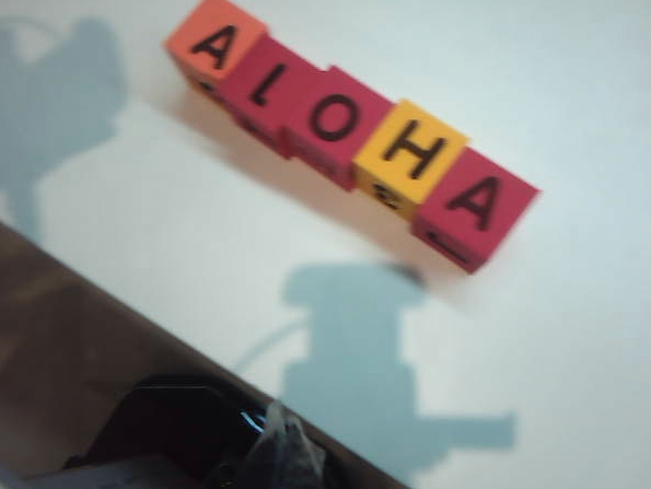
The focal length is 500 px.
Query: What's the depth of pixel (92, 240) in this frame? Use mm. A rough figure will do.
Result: The distance from the camera to pixel (92, 240) is 355 mm.
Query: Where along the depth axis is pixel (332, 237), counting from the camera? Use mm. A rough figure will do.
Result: From where the picture was taken, pixel (332, 237) is about 338 mm away.
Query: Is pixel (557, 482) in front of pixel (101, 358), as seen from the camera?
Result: yes
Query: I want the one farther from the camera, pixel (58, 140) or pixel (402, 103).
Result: Measured from the camera, the farther of pixel (58, 140) and pixel (402, 103) is pixel (58, 140).
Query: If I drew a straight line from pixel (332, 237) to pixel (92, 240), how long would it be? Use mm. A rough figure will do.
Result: Straight-line distance, pixel (332, 237) to pixel (92, 240): 170 mm.
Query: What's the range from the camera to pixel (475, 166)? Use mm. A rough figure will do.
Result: The camera's distance to pixel (475, 166) comes out to 284 mm.
